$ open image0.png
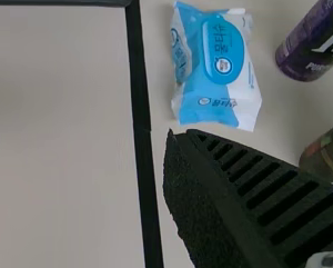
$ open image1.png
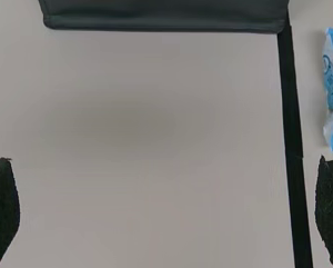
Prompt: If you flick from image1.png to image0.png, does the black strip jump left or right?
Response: Left.

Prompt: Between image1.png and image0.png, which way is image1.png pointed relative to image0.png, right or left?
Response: Left.

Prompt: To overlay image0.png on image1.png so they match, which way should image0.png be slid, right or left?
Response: Right.

